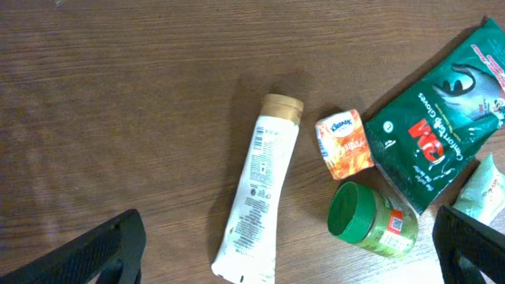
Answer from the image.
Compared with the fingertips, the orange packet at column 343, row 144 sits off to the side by 0.063 m to the right.
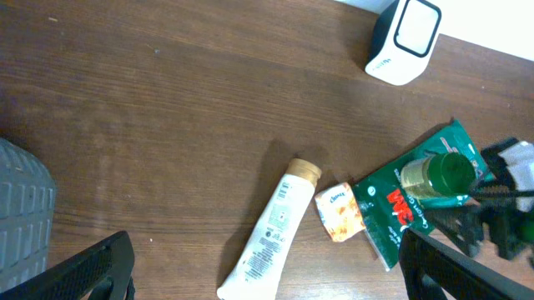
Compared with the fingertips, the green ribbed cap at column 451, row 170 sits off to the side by 0.254 m to the right.
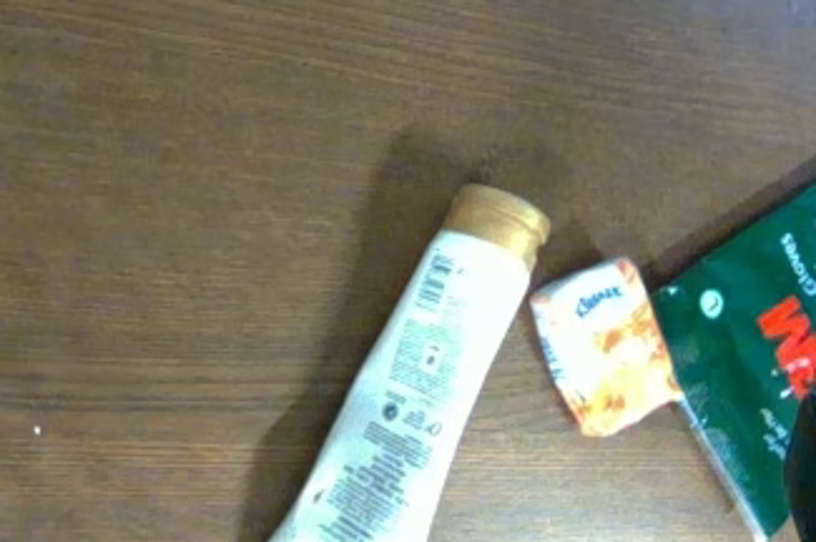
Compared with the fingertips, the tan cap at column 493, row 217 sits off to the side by 0.047 m to the right.
